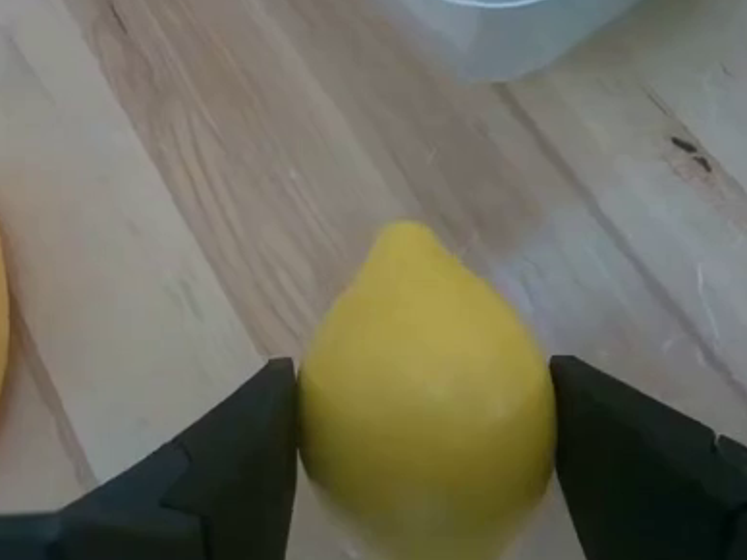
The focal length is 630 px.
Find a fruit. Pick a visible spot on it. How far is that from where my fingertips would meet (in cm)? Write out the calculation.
Where the fingertips would meet: at (425, 381), depth ~ 10.9 cm
Fruit: at (427, 392), depth ~ 8.8 cm
Forward = object depth - fingertip depth = 8.8 - 10.9 = -2.1 cm
Right of the fingertips ~ -0.2 cm
Down from the fingertips ~ -0.2 cm
Straight-line distance = sqrt(forward**2 + right**2 + down**2) = sqrt((-2.1)**2 + (-0.2)**2 + (-0.2)**2) = 2.1 cm
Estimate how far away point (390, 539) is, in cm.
9.0
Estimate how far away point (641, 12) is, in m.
0.14
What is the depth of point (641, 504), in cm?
7.4
